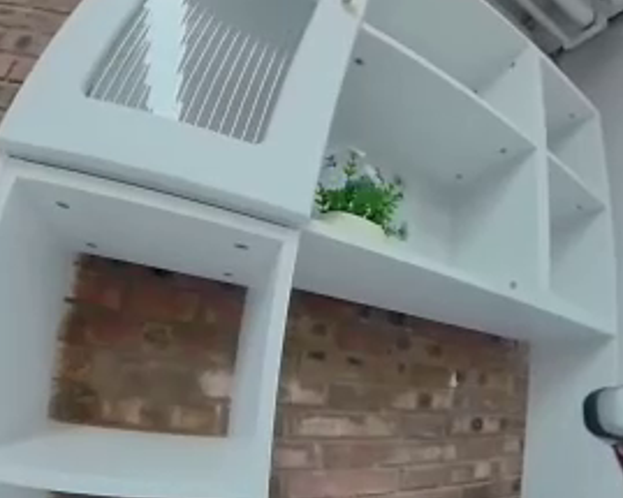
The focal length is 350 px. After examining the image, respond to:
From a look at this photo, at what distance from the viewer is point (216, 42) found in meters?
0.387

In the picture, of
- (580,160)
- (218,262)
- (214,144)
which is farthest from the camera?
(580,160)

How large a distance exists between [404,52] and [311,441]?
2.191 feet

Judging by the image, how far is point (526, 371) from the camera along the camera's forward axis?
81.5 cm

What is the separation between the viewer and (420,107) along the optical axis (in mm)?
592

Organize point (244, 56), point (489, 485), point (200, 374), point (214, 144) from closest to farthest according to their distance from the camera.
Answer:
point (214, 144) < point (244, 56) < point (200, 374) < point (489, 485)

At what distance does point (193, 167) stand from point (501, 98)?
0.728 metres

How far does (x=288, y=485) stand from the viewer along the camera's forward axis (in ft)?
1.828

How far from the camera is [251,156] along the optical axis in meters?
0.354

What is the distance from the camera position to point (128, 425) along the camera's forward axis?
20.51 inches

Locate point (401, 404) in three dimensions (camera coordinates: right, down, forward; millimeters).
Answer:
(176, 325, 671)

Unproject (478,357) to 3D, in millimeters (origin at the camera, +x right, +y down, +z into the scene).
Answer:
(405, 266, 768)

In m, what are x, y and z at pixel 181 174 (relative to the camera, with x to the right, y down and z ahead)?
(-0.115, -0.066, 0.330)

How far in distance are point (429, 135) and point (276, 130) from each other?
0.390 m

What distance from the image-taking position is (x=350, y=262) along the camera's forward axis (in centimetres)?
44.4

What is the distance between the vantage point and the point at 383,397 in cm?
66.2

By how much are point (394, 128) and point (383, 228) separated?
0.723ft

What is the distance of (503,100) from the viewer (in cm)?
72.7

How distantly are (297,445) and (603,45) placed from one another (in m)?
1.895

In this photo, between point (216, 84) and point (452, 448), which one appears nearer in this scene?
point (216, 84)

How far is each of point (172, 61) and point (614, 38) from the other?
1.734 metres

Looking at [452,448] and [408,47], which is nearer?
[452,448]

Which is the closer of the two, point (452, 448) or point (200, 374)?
point (200, 374)
